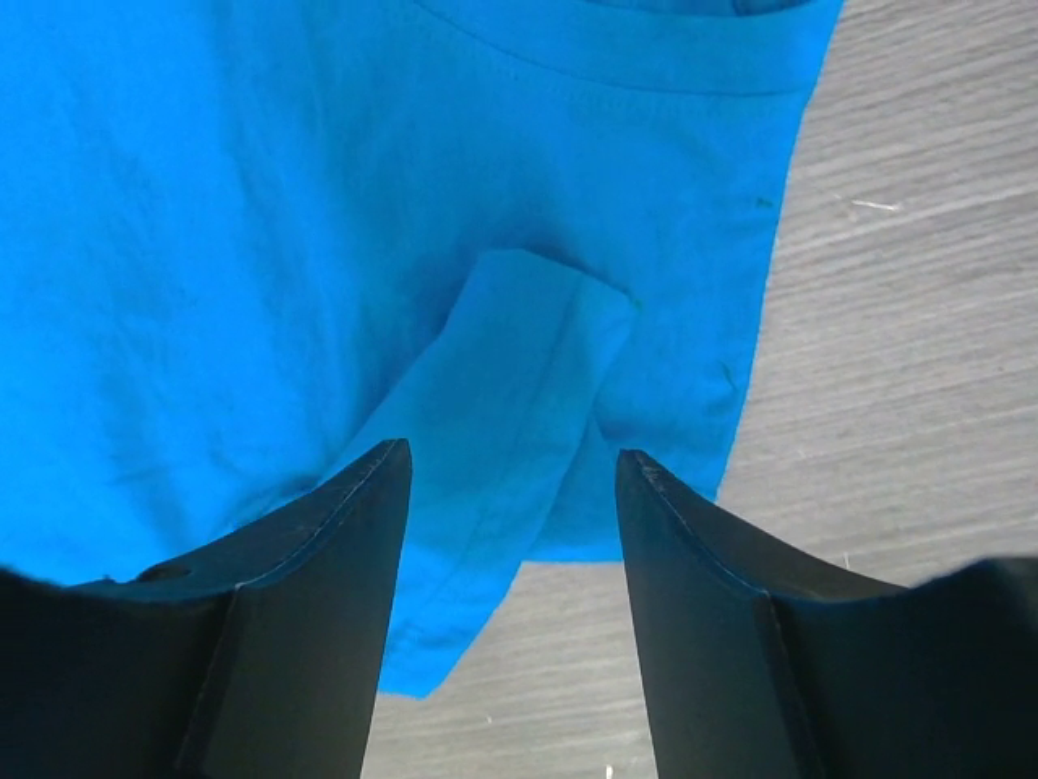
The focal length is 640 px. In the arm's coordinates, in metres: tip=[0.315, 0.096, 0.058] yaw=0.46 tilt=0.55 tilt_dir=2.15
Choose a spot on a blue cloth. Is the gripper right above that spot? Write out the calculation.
Blue cloth: pixel (308, 231)
Going straight down, the gripper lands at: (518, 420)
Error right in the picture ≈ -0.060 m
Error up in the picture ≈ 0.050 m
Picture right, in the arm's axes = (cos(yaw), sin(yaw)) = (cos(0.46), sin(0.46)) = (0.896, 0.444)
Picture up, in the arm's axes = (-sin(yaw), cos(yaw)) = (-0.444, 0.896)
Move = error right × picture right + error up × picture up = -0.060 × (0.896, 0.444) + 0.050 × (-0.444, 0.896) = (-0.076, 0.018) m
Goal = tip + move = (0.315, 0.096) + (-0.076, 0.018) = (0.239, 0.114) m
Length of the move = √((-0.076)² + 0.018²) = 0.078 m
Lined up (within 0.02 m)? 0.078 ≥ 0.02, so no
